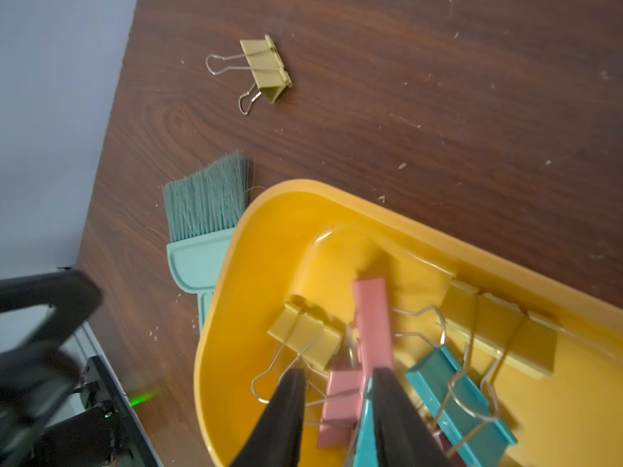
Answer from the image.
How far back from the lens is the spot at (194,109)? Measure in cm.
30.1 cm

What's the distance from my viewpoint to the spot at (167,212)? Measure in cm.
30.9 cm

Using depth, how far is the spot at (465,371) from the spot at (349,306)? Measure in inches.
3.0 in

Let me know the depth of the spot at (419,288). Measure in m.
0.160 m

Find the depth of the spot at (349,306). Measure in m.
0.184 m

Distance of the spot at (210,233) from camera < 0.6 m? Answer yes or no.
yes

